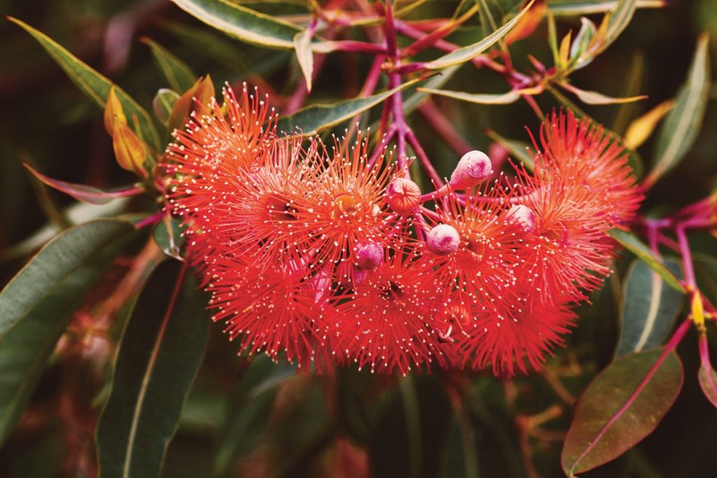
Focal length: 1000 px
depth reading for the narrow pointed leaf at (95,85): 35.9 centimetres
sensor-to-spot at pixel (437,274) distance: 30.5 centimetres
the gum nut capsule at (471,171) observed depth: 29.8 centimetres
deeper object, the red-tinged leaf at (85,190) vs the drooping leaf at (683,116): The drooping leaf
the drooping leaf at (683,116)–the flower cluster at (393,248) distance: 19.7 centimetres
